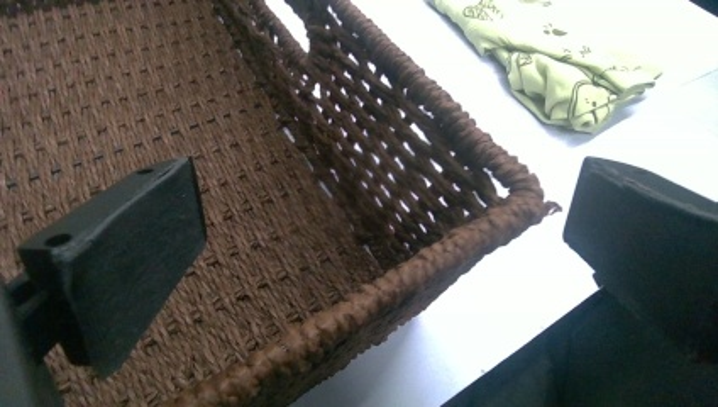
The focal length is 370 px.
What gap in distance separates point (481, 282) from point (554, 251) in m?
0.064

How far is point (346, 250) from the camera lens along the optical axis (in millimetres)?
222

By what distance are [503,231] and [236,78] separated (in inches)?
9.94

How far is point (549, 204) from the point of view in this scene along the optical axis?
113 millimetres

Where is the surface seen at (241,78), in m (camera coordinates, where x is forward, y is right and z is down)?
(0.288, -0.093, -0.098)

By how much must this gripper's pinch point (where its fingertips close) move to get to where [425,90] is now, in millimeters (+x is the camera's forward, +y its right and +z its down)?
(30, 20, -38)

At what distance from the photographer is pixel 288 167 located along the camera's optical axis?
0.249 m

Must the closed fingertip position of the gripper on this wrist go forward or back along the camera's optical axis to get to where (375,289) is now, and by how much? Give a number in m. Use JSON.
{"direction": "back", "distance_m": 0.020}

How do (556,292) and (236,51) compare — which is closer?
(556,292)

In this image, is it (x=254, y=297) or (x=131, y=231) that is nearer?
(x=131, y=231)

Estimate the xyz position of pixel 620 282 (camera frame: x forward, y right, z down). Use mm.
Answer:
(75, 54, 16)

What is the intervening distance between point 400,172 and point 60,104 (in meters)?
0.244

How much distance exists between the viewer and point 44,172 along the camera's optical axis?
0.221 meters

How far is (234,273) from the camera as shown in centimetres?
20.4

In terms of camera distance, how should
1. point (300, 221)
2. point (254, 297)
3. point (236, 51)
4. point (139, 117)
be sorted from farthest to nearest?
point (236, 51) → point (139, 117) → point (300, 221) → point (254, 297)

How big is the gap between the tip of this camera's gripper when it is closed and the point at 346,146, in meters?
0.097

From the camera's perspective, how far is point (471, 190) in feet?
0.448

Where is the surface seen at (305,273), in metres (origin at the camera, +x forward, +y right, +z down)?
(0.212, -0.031, 0.040)

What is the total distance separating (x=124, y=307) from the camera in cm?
6.4

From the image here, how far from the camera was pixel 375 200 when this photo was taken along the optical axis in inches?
7.77

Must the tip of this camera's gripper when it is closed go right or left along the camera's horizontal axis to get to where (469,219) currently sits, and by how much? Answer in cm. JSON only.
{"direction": "right", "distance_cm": 3.8}

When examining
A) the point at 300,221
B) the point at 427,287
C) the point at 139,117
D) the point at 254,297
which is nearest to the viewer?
the point at 427,287

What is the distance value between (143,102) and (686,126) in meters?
0.485

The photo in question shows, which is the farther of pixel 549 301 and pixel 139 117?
pixel 139 117

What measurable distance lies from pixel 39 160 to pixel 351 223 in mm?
197

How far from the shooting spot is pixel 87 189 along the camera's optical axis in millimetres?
219

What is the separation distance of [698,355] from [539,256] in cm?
19.4
